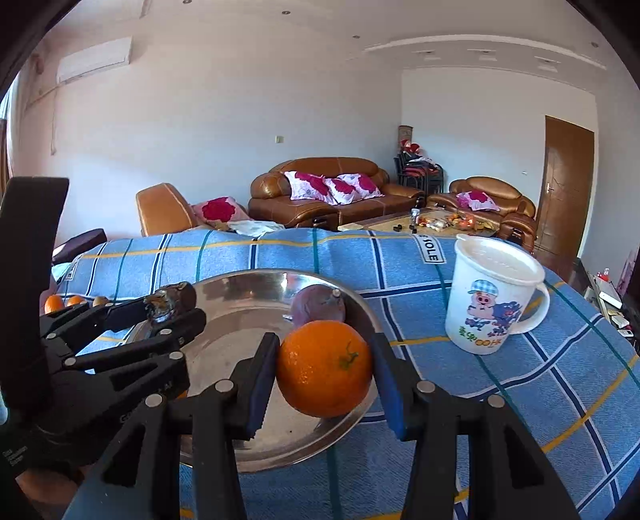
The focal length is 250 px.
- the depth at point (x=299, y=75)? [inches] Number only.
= 89.9
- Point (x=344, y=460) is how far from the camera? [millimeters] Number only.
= 126
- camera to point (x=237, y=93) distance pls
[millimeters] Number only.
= 1966
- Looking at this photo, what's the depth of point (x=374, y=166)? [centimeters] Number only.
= 331.2
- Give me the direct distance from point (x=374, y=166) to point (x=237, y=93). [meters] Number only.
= 2.175
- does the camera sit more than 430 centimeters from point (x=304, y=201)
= No.
